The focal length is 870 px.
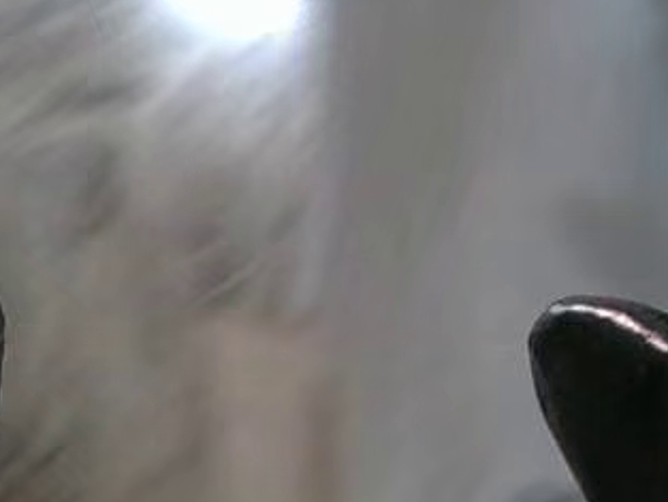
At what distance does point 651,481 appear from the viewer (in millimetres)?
85

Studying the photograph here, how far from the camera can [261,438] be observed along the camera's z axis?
3.138 ft

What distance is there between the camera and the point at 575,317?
0.101 metres

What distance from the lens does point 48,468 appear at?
0.954 m

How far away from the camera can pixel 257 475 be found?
92.7cm
